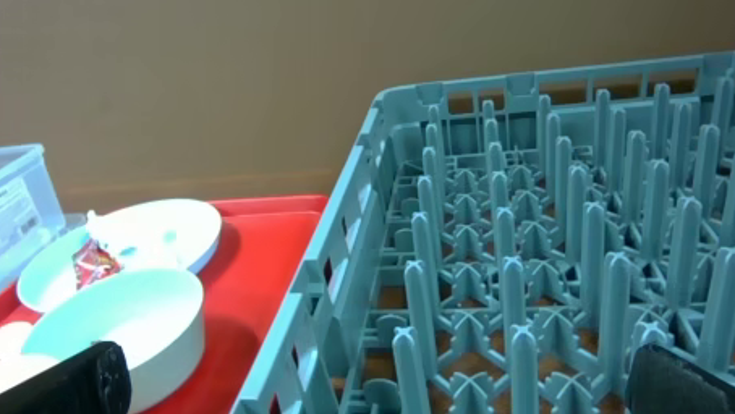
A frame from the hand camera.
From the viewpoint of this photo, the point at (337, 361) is 323 millimetres away.
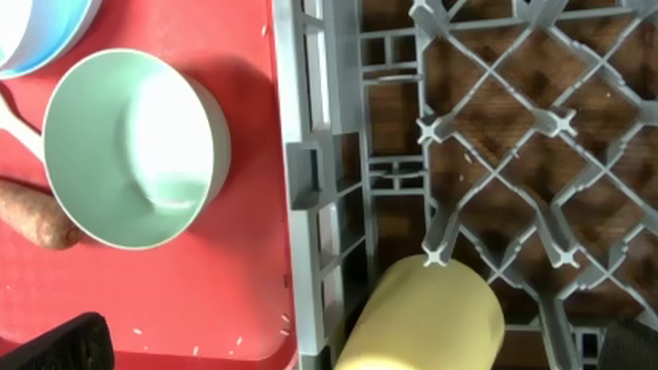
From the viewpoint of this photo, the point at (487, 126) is 288 millimetres away.
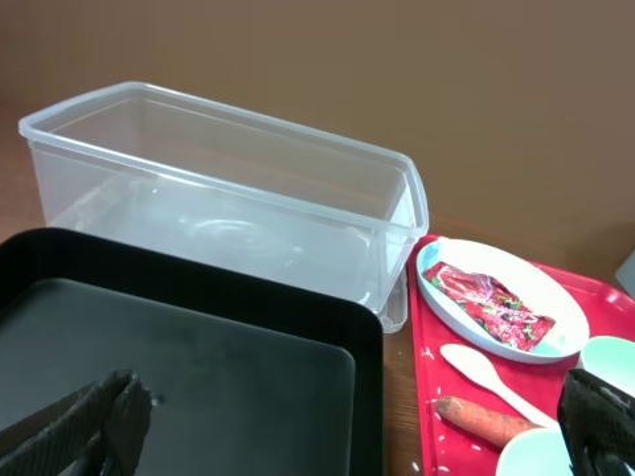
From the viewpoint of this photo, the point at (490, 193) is 595 millimetres away.
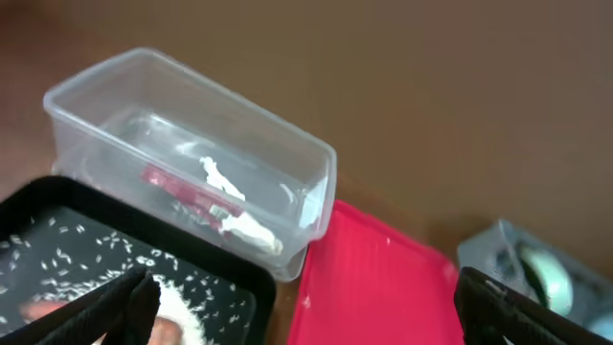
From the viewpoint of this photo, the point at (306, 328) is 367 millimetres away.
